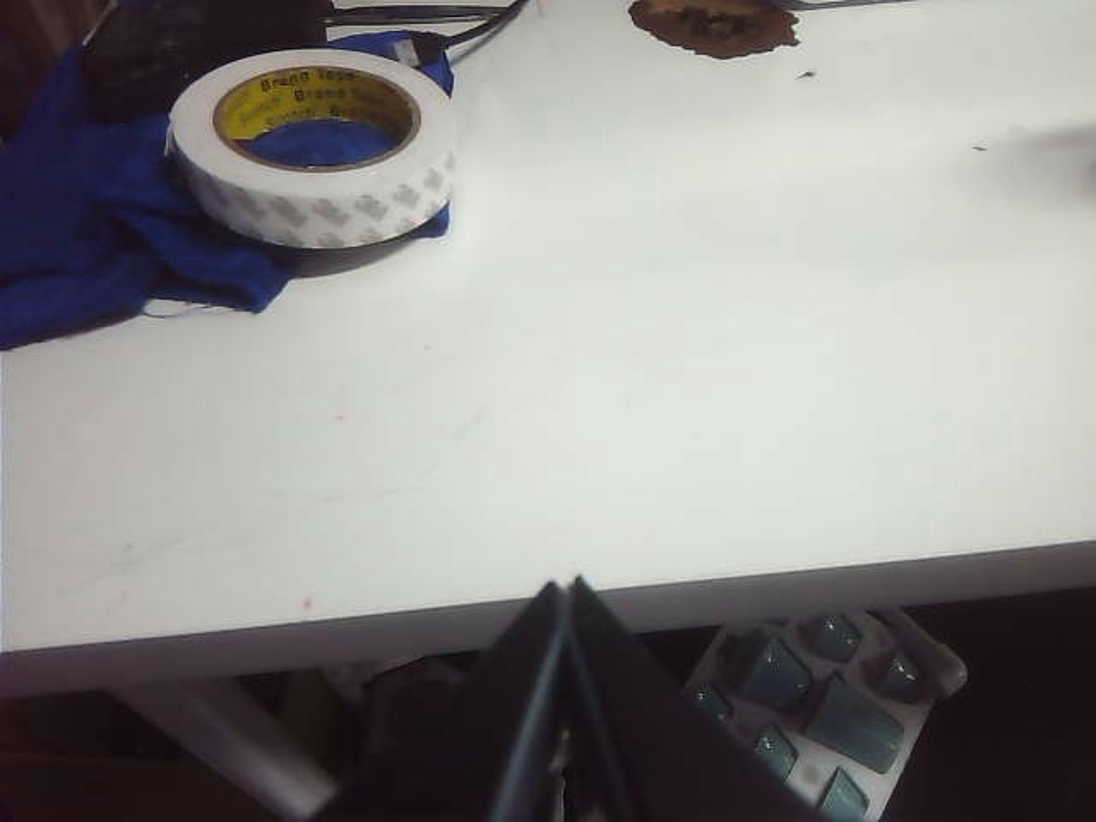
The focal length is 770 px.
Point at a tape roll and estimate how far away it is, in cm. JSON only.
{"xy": [370, 201], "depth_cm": 30.9}
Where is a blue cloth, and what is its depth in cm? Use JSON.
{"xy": [105, 232], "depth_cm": 33.6}
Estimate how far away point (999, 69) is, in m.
0.396
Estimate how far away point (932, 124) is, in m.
0.370
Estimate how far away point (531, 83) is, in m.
0.416
